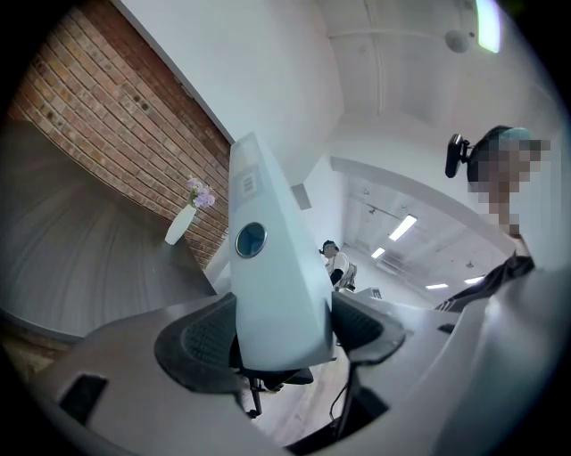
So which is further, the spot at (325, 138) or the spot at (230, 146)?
My answer is the spot at (325, 138).
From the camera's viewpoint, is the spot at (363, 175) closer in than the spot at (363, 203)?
yep
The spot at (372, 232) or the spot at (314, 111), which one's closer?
The closer one is the spot at (314, 111).
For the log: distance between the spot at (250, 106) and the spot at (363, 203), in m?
About 3.28 m, straight-line.
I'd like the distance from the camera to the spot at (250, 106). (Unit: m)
Estimated at 0.69 m.
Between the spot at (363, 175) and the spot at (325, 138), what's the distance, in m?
I get 0.67 m.
